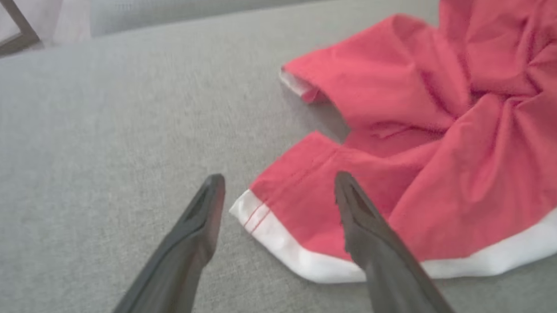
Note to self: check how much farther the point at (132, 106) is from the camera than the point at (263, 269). Taking the point at (263, 269) as the reference, the point at (132, 106) is farther away by 6.8 centimeters.
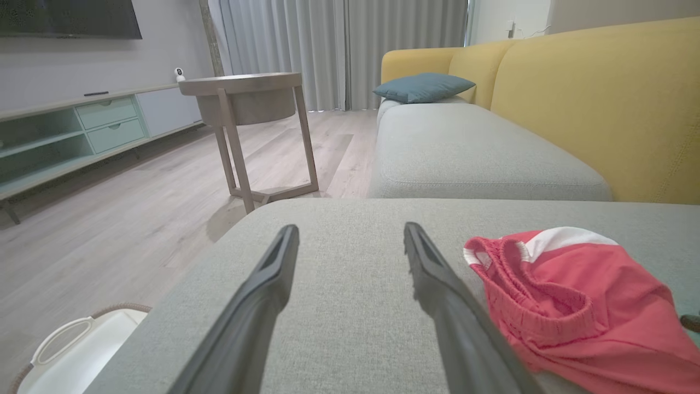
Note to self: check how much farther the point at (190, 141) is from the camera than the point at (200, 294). Taking the point at (200, 294) as the reference, the point at (190, 141) is farther away by 222.3 centimeters.
